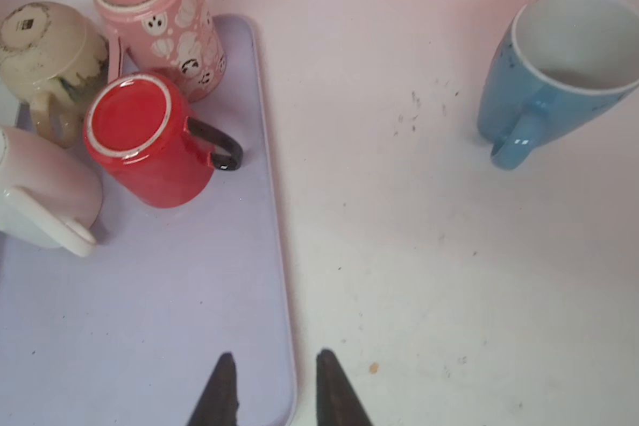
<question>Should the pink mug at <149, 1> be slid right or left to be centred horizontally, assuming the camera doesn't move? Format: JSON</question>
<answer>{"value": "right"}</answer>
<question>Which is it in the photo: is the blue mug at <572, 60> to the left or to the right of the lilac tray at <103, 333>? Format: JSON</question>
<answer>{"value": "right"}</answer>
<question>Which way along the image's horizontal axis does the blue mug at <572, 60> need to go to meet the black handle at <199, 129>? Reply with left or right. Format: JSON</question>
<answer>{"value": "left"}</answer>
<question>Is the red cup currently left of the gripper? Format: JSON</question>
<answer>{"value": true}</answer>
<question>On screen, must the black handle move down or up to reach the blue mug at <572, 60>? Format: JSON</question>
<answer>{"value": "up"}</answer>
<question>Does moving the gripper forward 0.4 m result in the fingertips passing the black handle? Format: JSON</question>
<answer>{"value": true}</answer>
